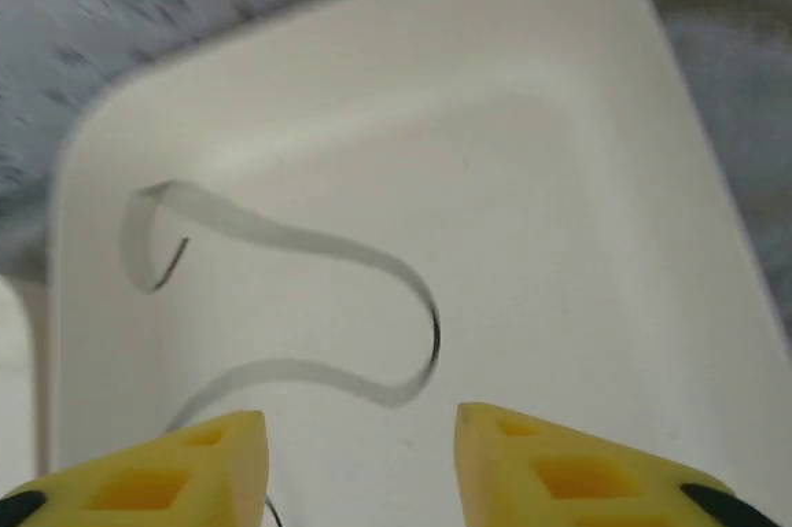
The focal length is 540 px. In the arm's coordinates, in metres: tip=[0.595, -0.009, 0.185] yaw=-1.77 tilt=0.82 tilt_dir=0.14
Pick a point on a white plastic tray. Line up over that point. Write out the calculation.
White plastic tray: pixel (479, 115)
Going straight down, the gripper lands at: (477, 415)
Error right in the picture ~ 0.014 m
Error up in the picture ~ 0.139 m
Picture right, in the arm's axes = (cos(yaw), sin(yaw)) = (cos(-1.77), sin(-1.77)) = (-0.198, -0.980)
Picture up, in the arm's axes = (-sin(yaw), cos(yaw)) = (0.980, -0.198)
Move = error right * picture right + error up * picture up = 0.014 * (-0.198, -0.980) + 0.139 * (0.980, -0.198) = (0.133, -0.041) m
Target = tip + move = (0.595, -0.009) + (0.133, -0.041) = (0.728, -0.050) m
Distance to move = sqrt(0.133**2 + (-0.041)**2) = 0.139 m
Already lined up (within 0.02 m)? 0.139 >= 0.02, so no
